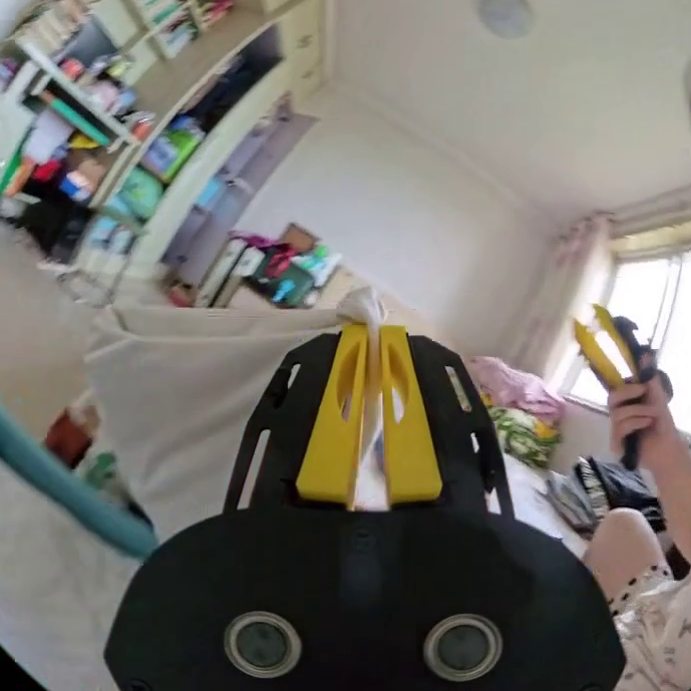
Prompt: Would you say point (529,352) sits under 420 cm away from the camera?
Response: Yes

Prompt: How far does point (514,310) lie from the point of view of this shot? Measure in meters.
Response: 3.081

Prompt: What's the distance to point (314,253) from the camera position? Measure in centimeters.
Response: 271.7

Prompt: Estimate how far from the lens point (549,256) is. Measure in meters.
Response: 2.961

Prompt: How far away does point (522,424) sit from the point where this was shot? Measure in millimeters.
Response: 1839

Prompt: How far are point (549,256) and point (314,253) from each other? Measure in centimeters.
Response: 301.0

